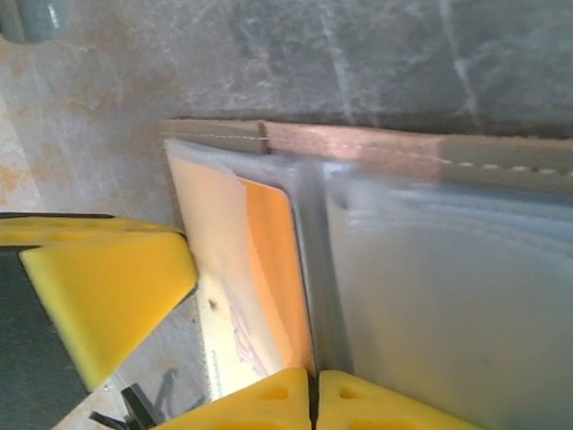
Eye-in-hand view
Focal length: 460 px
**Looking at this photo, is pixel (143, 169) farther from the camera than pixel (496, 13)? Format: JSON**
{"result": true}

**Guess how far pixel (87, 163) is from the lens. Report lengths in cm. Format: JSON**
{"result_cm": 25.0}

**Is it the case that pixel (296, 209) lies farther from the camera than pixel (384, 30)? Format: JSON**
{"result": true}

